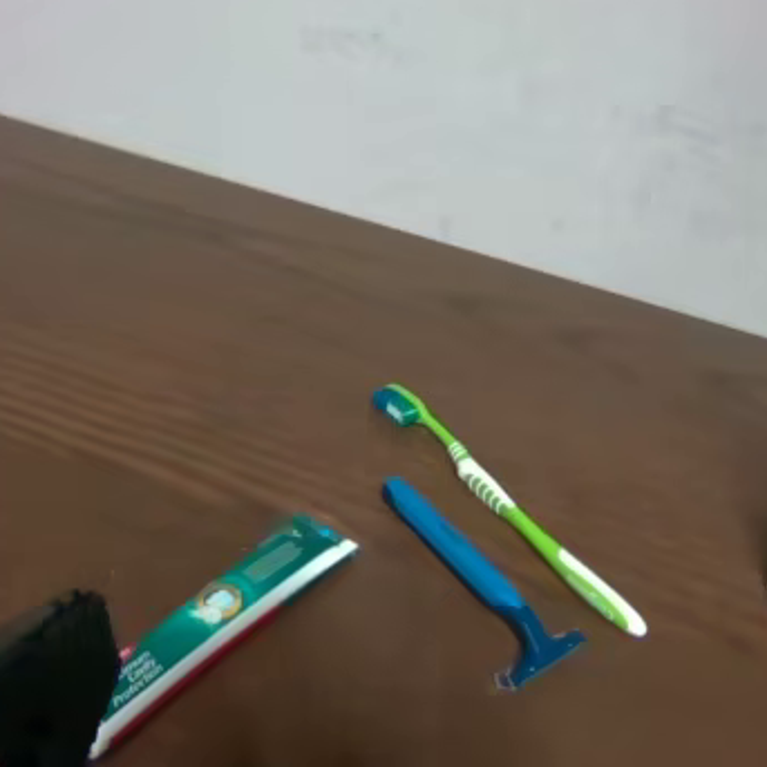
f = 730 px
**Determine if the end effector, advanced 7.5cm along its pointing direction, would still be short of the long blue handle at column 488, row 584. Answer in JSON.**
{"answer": true}

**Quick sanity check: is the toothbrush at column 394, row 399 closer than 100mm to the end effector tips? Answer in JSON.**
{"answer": false}

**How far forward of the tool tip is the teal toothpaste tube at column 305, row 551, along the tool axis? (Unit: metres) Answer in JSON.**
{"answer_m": 0.161}

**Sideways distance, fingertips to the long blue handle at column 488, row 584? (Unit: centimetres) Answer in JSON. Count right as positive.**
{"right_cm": 1.9}

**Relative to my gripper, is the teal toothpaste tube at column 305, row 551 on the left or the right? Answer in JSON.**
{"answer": "left"}

